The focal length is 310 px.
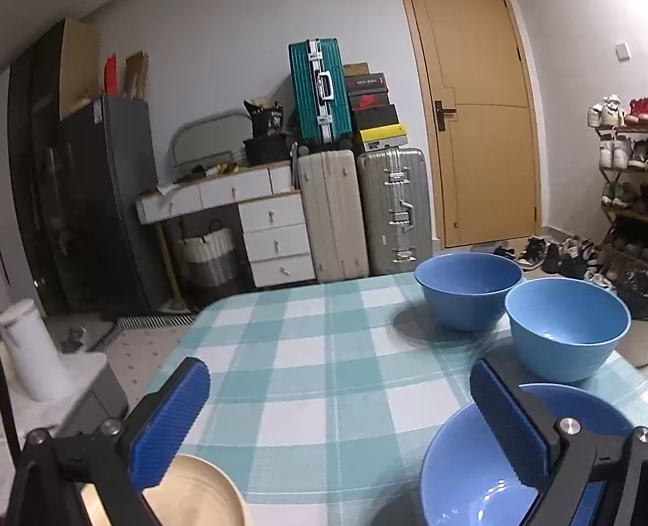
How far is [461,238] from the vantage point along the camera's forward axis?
6.830ft

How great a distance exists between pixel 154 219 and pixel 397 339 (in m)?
1.593

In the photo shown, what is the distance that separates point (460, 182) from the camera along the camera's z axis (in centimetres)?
195.9

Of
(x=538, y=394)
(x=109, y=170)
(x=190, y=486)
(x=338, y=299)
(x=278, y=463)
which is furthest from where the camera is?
(x=109, y=170)

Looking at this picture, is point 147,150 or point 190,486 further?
point 147,150

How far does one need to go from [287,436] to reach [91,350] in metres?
1.731

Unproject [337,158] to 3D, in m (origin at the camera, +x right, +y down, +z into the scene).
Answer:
(0.063, -0.509, 1.465)

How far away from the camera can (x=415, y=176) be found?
1.474 meters

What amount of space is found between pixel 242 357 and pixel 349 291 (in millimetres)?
261

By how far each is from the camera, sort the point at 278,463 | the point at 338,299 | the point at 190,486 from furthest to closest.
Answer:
the point at 338,299 > the point at 278,463 > the point at 190,486

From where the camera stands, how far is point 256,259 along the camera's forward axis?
1642mm

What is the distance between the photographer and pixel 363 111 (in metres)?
1.527

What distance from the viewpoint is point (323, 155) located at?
1.462m

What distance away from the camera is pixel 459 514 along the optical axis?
0.145 meters

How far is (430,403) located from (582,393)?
0.171 m

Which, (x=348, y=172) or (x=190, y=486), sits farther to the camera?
(x=348, y=172)

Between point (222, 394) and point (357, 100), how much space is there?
1.595 m

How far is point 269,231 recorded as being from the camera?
5.240ft

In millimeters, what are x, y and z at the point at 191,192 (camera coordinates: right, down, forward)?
(-700, -371, 1519)

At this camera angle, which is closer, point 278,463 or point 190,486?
point 190,486

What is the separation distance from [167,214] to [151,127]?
0.832 m

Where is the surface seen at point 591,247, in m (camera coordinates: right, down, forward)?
(1.558, -0.100, 1.325)

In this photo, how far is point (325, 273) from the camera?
1.653 metres
